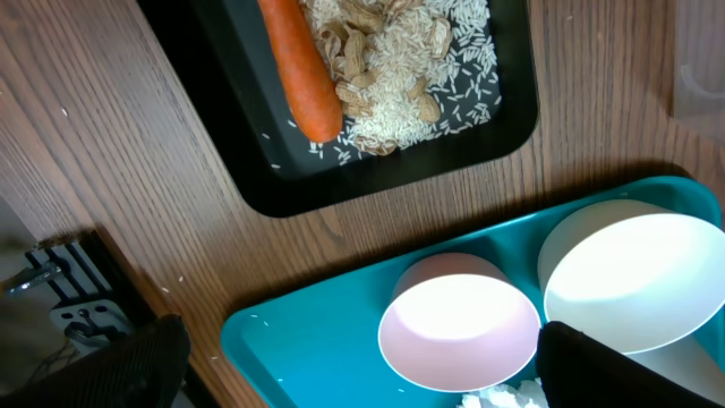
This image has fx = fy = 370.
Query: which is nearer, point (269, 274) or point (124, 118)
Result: point (124, 118)
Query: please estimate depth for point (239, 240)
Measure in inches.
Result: 12.0
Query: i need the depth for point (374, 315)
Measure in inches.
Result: 13.0
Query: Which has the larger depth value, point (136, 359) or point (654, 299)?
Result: point (654, 299)
